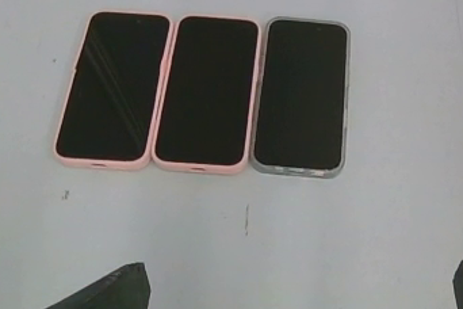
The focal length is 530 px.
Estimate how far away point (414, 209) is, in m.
0.411
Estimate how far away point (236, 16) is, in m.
0.473
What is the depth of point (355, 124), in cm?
43.8
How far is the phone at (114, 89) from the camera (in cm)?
44.4
